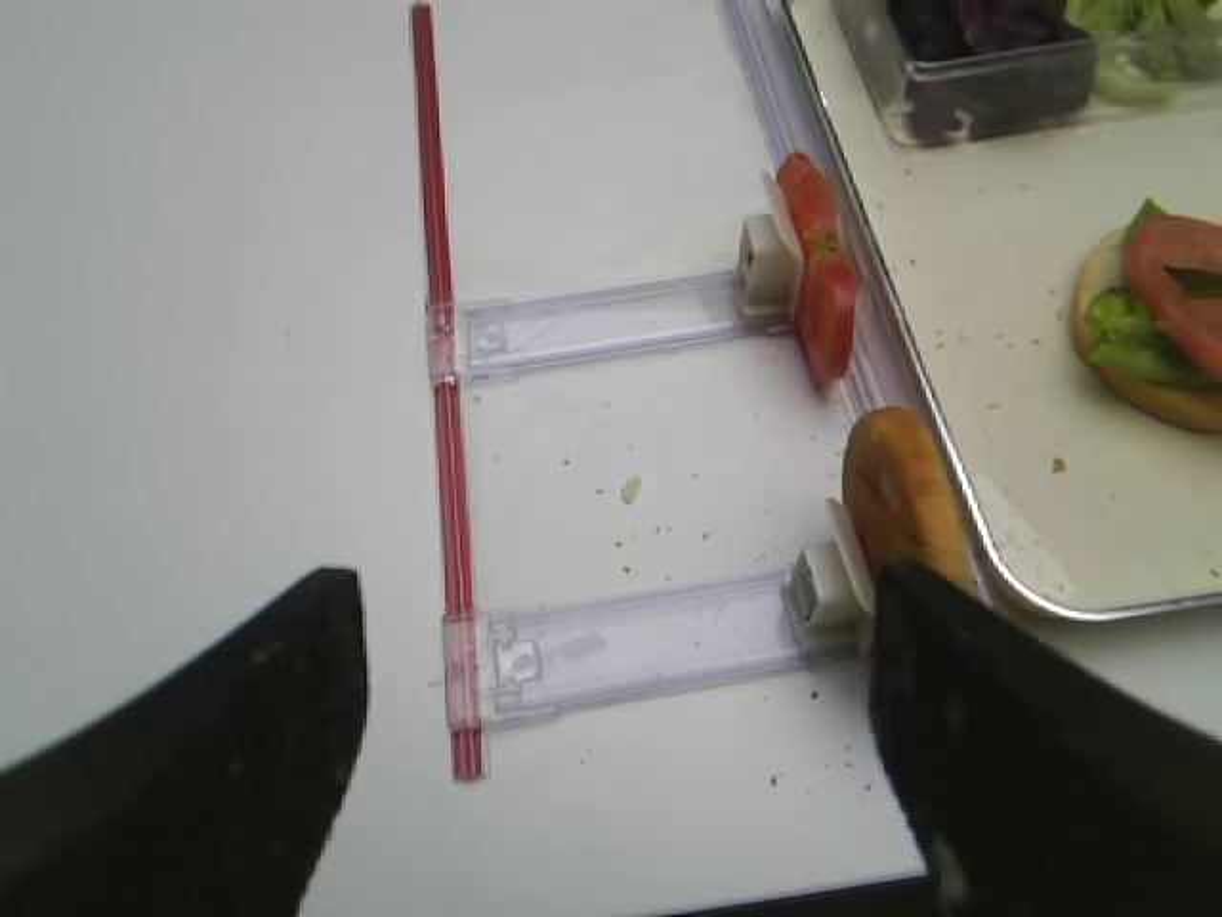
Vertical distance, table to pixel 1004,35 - 2 centimetres
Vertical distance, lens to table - 33 centimetres
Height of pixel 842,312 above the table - 5 centimetres
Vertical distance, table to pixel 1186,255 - 4 centimetres
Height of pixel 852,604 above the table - 4 centimetres
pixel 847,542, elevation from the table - 5 centimetres
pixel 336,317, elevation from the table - 0 centimetres
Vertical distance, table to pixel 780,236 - 5 centimetres
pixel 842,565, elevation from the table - 4 centimetres
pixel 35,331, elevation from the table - 0 centimetres
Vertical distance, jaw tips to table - 21 centimetres
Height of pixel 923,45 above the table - 2 centimetres
